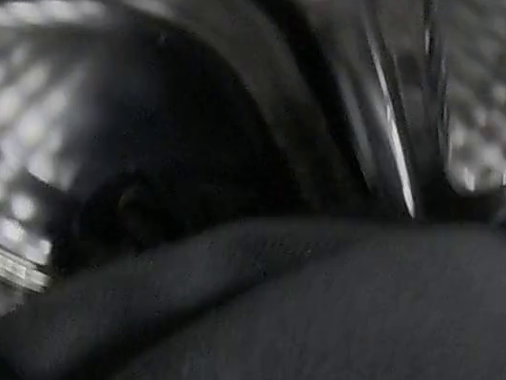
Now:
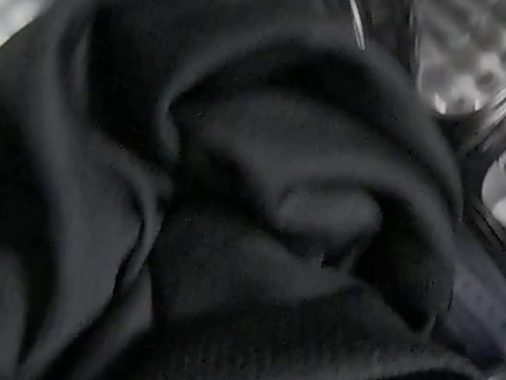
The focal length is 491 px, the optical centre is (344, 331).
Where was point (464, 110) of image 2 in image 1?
[493, 183]
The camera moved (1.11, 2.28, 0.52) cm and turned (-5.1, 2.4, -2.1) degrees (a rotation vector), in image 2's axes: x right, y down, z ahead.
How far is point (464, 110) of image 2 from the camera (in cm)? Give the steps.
Same point in image 1: (493, 183)
Lens distortion: too large to triangulate
Depth ≈ 31.7 cm
